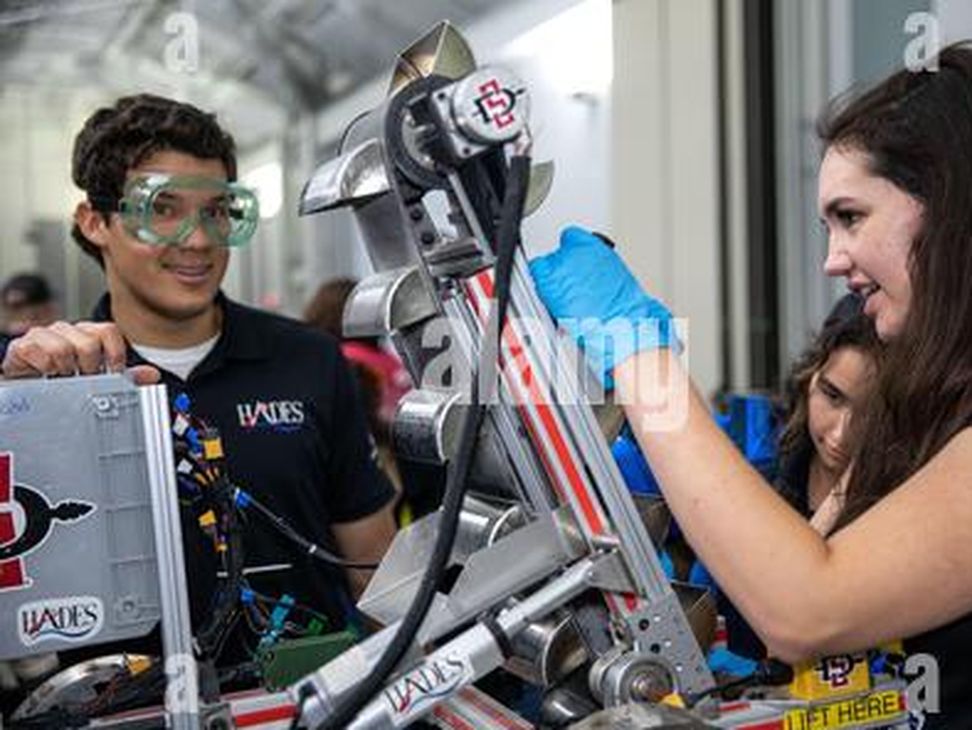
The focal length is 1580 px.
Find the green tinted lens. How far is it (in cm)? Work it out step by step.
Pixel: (188, 210)
Edge pixels: (122, 205), (257, 215)
Apparent span = √((257 - 122)² + (215 - 205)²) = 135 px
Actual span ≈ 17.4 cm
Distance from the camera = focal length · actual span / apparent span = 1580 · 17.4 / 135 = 203.6 cm
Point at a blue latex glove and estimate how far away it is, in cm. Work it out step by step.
Pixel: (600, 302)
Edge pixels: (556, 250), (642, 348)
Apparent span = √((642 - 556)² + (348 - 250)²) = 130 px
Actual span ≈ 12.7 cm
Distance from the camera = focal length · actual span / apparent span = 1580 · 12.7 / 130 = 154.4 cm
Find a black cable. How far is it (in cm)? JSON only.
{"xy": [460, 467], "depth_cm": 145.1}
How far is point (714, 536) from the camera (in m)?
1.488
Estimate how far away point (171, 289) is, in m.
2.123
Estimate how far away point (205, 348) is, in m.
2.191
